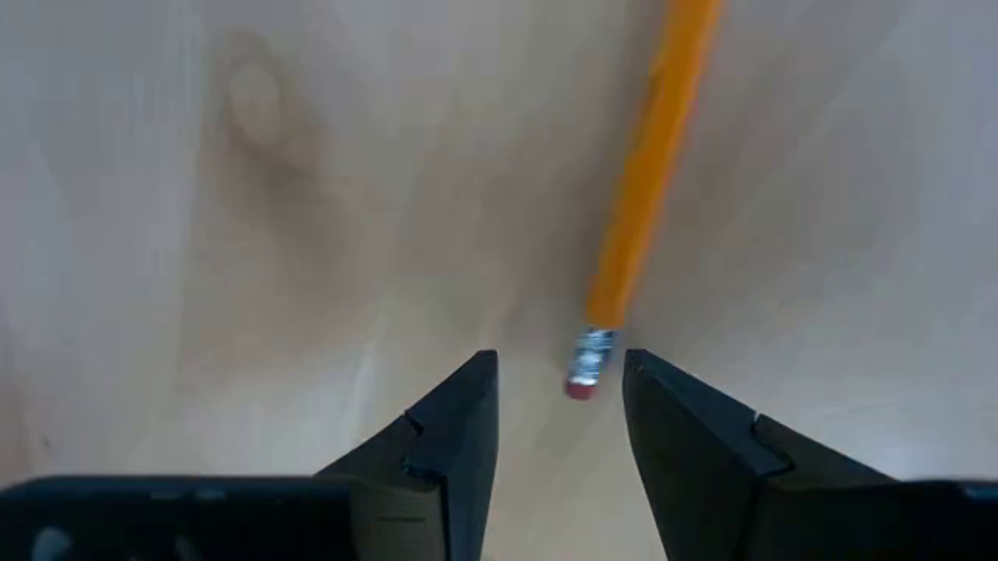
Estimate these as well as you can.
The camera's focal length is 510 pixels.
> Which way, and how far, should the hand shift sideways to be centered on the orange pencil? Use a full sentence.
The lateral shift required before the jaws line up with the orange pencil is 0.6 inches to the right.
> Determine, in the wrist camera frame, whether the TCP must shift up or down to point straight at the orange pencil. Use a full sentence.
In image space, the end effector points at the orange pencil after moving up.
